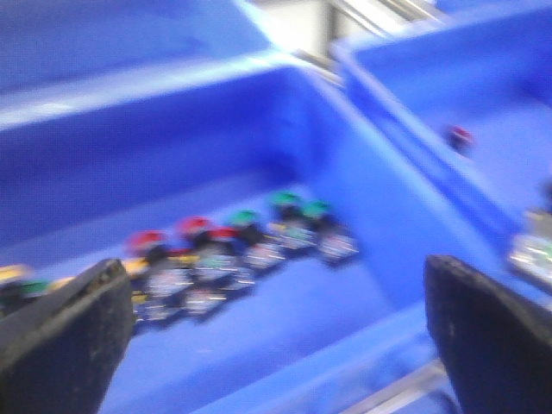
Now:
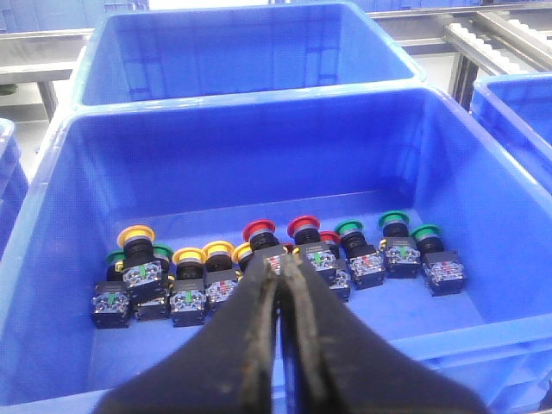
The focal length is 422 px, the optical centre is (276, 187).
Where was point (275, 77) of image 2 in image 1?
[139, 55]
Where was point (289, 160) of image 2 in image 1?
[168, 161]
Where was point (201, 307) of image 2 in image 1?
hidden
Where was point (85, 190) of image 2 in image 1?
out of view
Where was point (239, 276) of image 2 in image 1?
[135, 299]
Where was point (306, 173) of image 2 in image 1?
[190, 169]
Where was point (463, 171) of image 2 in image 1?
[340, 149]
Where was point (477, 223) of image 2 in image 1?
[359, 198]
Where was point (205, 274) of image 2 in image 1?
hidden
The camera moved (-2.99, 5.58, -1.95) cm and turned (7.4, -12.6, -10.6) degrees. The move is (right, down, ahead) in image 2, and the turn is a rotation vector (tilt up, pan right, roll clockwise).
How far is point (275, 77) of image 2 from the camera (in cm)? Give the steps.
Same point in image 1: (139, 55)
Lens distortion: small
Without the rotation = (139, 55) rotated by (-7.4, 12.6, 10.6) degrees = (258, 104)
Disparity in y = 104 − 77 = 27 px
Pixels from centre = 104 − 187 = -83 px
Depth = (focal length × move down − pixels from centre × move ahead) ÷ disparity = (422 × 5.58 − (-83) × (-1.95)) ÷ 27 = (2354.76 − 161.85) ÷ 27 = 2192.91 ÷ 27 = 81.2 cm
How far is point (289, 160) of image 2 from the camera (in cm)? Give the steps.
Same point in image 1: (168, 161)
Lens distortion: small
Without the rotation = (168, 161) rotated by (-7.4, 12.6, 10.6) degrees = (264, 205)
Disparity in y = 205 − 160 = 45 px
Pixels from centre = 205 − 187 = 18 px
Depth = (focal length × move down − pixels from centre × move ahead) ÷ disparity = (422 × 5.58 − 18 × (-1.95)) ÷ 45 = (2354.76 − (-35.1)) ÷ 45 = 2389.86 ÷ 45 = 53.1 cm
